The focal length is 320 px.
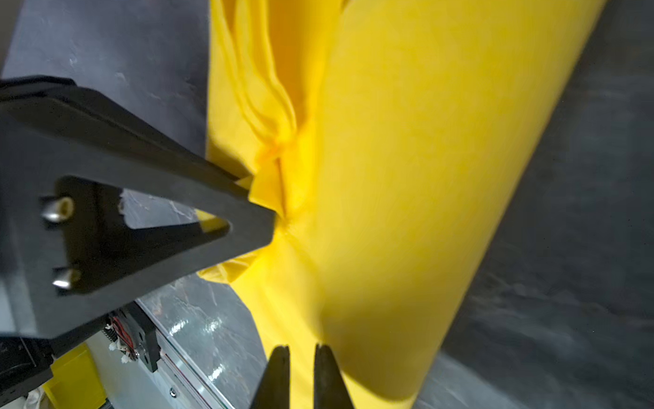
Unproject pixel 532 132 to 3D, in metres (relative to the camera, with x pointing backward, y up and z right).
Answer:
(-0.063, 0.013, 0.039)

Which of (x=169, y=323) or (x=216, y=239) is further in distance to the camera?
(x=169, y=323)

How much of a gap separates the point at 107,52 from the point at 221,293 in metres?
0.14

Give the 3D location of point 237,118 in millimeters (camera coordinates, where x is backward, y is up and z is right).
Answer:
(-89, 24, -26)

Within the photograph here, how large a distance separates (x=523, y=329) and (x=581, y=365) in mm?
12

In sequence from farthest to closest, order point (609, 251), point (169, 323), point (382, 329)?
point (169, 323) → point (382, 329) → point (609, 251)

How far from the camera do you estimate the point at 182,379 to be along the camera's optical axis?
0.938ft

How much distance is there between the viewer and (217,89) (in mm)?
88

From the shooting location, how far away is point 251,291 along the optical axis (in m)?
0.12

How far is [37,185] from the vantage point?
76 millimetres

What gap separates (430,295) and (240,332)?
13.1cm

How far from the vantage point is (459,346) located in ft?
0.32

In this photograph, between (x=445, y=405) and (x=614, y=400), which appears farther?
(x=445, y=405)

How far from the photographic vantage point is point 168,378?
0.32 m

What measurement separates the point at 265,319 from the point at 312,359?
0.091 feet

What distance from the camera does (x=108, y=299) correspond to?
98 mm

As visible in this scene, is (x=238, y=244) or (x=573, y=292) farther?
(x=238, y=244)

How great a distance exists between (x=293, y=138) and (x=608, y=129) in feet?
0.22

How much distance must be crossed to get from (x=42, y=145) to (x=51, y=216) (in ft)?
0.06

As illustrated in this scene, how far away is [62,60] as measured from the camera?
194 mm

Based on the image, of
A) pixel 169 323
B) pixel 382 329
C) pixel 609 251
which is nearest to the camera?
pixel 609 251

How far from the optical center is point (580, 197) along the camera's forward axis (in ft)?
0.22

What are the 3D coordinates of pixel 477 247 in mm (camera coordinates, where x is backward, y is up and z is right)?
(-77, -9, 34)
